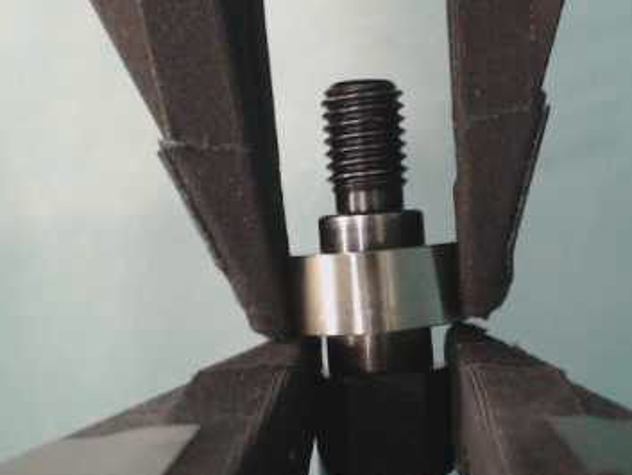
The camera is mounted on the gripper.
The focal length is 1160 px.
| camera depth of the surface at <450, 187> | 277 mm |
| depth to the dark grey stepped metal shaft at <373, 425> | 153 mm |
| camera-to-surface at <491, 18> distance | 124 mm |
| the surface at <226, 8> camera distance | 129 mm |
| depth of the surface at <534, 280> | 257 mm |
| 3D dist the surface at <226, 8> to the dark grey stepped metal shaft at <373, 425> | 58 mm |
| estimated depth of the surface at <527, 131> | 128 mm |
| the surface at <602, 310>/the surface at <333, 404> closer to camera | the surface at <333, 404> |
